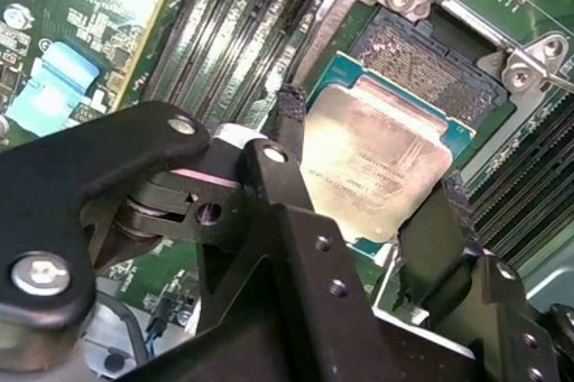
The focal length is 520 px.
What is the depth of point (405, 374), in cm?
7.9
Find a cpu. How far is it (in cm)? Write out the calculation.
Position in the image: (376, 157)
Endpoints: (304, 119), (427, 195)
Span in pixels = sqrt((427 - 304)^2 + (195 - 119)^2) = 145 px
True span: about 4.2 cm
Distance = focal length * true span / span in pixels = 520 * 4.2 / 145 = 15.1 cm
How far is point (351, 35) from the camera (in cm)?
16.1
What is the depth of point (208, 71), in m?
0.168
